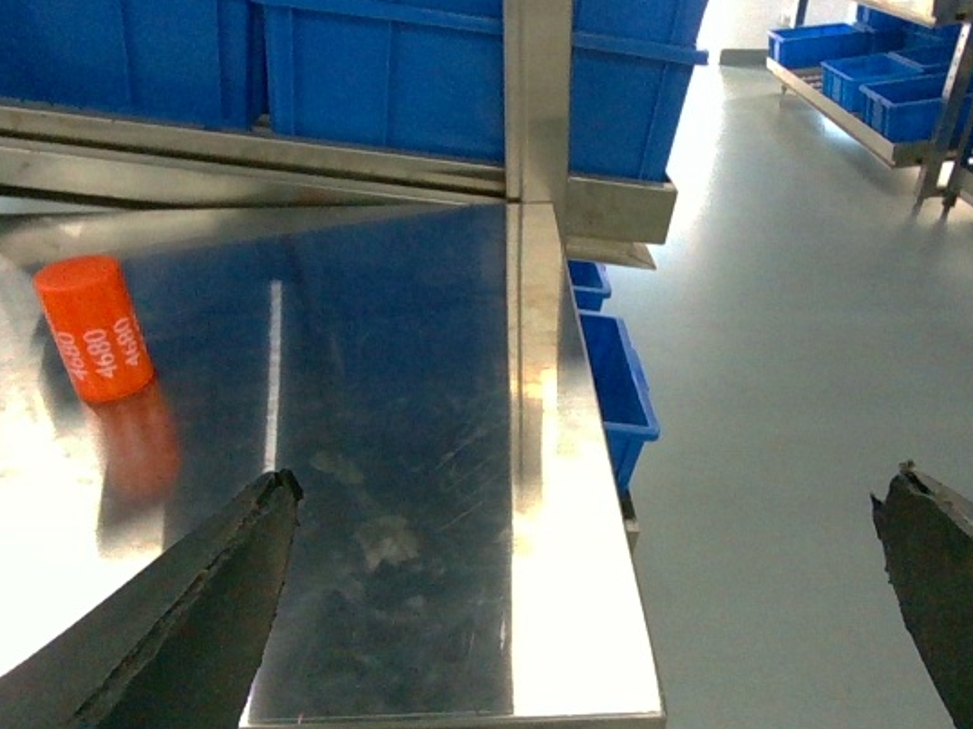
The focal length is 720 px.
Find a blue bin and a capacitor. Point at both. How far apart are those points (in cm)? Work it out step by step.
Blue bin: pixel (615, 388), depth: about 125.3 cm
Capacitor: pixel (96, 330), depth: about 43.9 cm
Offset across the image: about 43.9 cm
Depth offset = 125.3 - 43.9 = 81.4 cm
Straight-line distance = sqrt(offset across the image^2 + depth offset^2) = sqrt(43.9^2 + 81.4^2) = 92.5 cm
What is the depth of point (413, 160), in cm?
79.0
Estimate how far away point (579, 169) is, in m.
0.84
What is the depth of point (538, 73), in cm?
69.4
